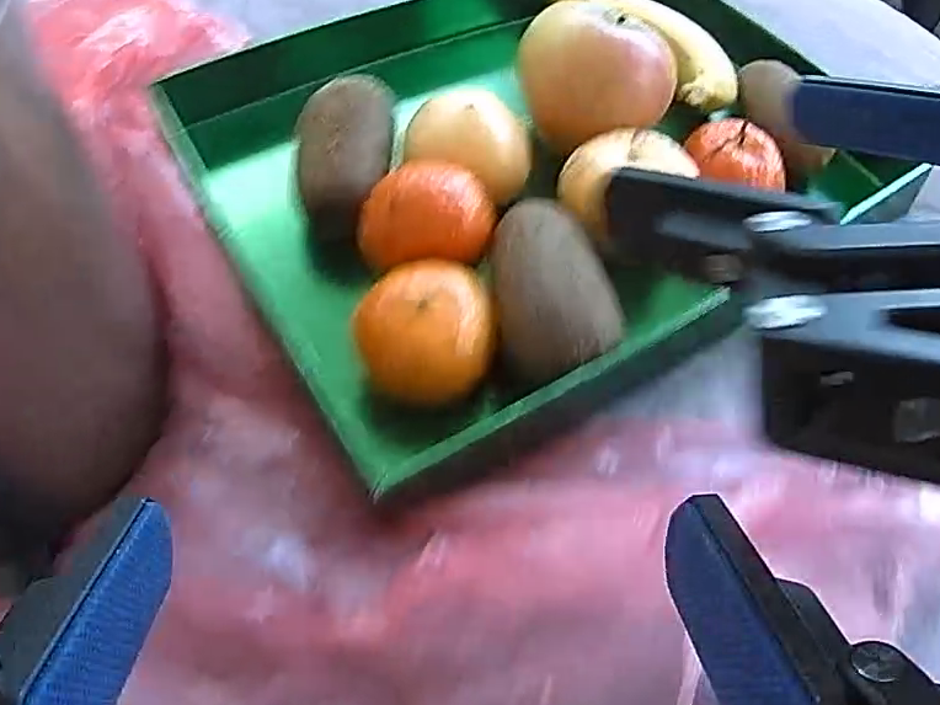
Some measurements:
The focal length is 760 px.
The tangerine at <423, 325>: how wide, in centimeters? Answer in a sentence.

The breadth of the tangerine at <423, 325> is about 4 centimeters.

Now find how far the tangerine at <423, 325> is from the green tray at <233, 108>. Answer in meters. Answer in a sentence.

Taking depth into account, the green tray at <233, 108> and the tangerine at <423, 325> are 0.17 meters apart.

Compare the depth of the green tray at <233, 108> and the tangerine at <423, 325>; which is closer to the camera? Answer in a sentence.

Of the green tray at <233, 108> and the tangerine at <423, 325>, nearest the camera position is the tangerine.

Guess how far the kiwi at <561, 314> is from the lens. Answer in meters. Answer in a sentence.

The camera is separated from the kiwi at <561, 314> by 0.23 meters.

